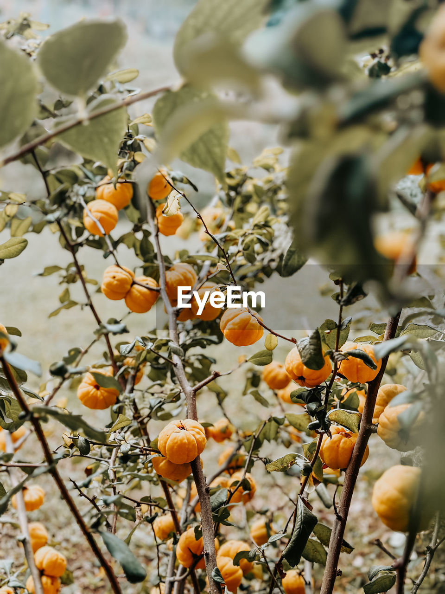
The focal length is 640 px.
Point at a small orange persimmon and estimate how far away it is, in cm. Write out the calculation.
Location: (181, 441)
Opposite edges: (159, 451), (205, 430)
Apparent span = √((205 - 159)² + (451 - 430)²) = 51 px
True span ≈ 4.7 cm
Distance from the camera = focal length × true span / apparent span = 640 × 4.7 / 51 = 59.0 cm
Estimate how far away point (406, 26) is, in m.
0.375
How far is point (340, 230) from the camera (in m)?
0.332
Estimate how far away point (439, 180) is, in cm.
42.6
